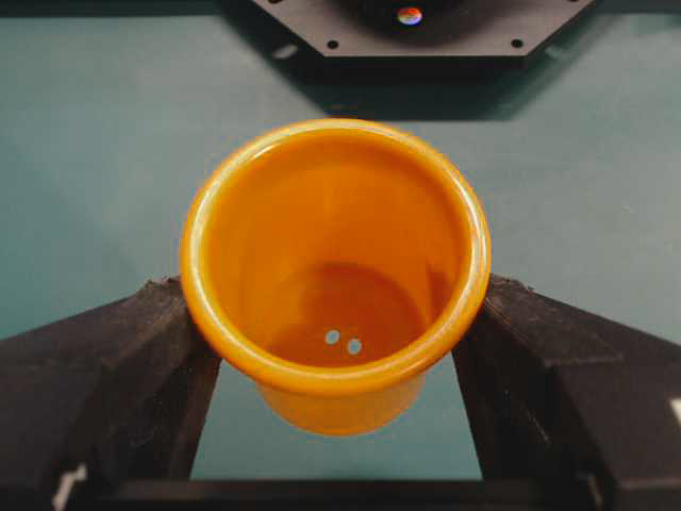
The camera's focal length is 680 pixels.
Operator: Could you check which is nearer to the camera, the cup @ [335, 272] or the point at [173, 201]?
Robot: Looks like the cup @ [335, 272].
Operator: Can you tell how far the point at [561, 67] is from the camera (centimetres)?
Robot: I'd say 25.6cm.
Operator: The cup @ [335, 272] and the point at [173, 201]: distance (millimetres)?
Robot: Roughly 88mm.
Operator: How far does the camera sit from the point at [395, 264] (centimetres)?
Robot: Roughly 15.6cm from the viewpoint.
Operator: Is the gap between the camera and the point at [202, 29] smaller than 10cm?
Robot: No.
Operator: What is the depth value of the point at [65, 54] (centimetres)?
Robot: The camera is 27.3cm from the point at [65, 54].
